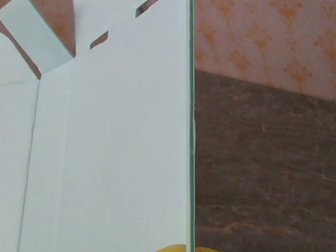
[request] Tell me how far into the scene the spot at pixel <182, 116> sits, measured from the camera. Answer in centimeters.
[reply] Close to 12.2 cm.
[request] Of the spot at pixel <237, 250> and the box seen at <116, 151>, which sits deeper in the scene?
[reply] The spot at pixel <237, 250> is the farther one.
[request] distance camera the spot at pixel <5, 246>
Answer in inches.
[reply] 8.1 in.
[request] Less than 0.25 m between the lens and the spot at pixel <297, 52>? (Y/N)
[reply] N
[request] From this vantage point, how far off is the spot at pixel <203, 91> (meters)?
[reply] The spot at pixel <203, 91> sits about 0.718 m away.
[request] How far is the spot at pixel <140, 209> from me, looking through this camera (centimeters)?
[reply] 13.2 cm from the camera.
